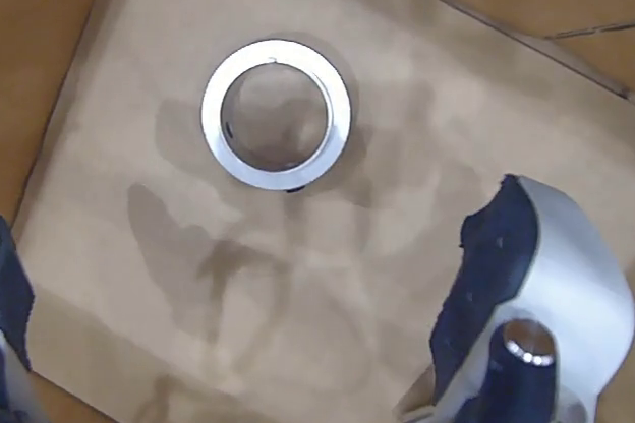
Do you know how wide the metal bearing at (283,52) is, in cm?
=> 4.9 cm
